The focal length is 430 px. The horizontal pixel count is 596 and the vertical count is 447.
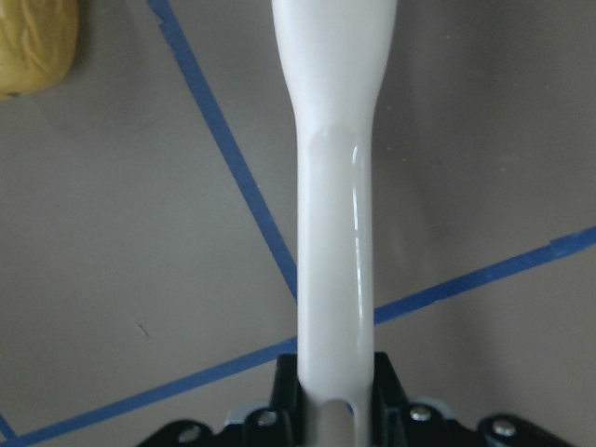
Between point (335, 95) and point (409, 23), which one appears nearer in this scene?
point (335, 95)

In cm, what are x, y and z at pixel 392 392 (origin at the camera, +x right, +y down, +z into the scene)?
(2.6, 5.1, 12.8)

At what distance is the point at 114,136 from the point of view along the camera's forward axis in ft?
0.762

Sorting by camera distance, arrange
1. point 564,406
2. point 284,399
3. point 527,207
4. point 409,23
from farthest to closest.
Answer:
point 564,406 → point 527,207 → point 409,23 → point 284,399

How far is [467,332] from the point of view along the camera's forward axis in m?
0.248

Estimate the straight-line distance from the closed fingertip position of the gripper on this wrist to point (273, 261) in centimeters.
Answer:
9.8

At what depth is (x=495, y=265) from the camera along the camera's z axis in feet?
0.770

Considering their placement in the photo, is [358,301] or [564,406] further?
[564,406]

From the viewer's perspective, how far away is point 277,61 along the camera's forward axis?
21.4 centimetres

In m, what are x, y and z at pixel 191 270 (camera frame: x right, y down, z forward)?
(-0.066, 0.029, 0.252)

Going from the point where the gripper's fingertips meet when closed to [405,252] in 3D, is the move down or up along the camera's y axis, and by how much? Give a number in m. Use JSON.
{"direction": "up", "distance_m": 0.042}

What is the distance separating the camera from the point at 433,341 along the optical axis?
0.251m

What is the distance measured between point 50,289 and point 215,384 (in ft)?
0.386

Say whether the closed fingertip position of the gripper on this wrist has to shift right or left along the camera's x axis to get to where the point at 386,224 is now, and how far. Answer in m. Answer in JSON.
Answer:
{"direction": "right", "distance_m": 0.034}

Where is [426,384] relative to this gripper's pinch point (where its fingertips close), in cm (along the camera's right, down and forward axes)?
(6.4, 3.9, 10.0)

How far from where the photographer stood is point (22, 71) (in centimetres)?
19.5

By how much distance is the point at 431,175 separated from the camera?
0.224m

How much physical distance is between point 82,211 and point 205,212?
72mm

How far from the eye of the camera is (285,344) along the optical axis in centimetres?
26.0

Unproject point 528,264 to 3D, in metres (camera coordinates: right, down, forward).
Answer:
(0.122, 0.024, 0.233)

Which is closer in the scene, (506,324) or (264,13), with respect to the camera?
(264,13)

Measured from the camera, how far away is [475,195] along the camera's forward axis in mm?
225

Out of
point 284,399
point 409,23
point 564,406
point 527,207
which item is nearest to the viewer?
point 284,399

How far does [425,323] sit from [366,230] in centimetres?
13.5

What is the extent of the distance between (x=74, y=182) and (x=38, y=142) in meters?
0.028

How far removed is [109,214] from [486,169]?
0.208 m
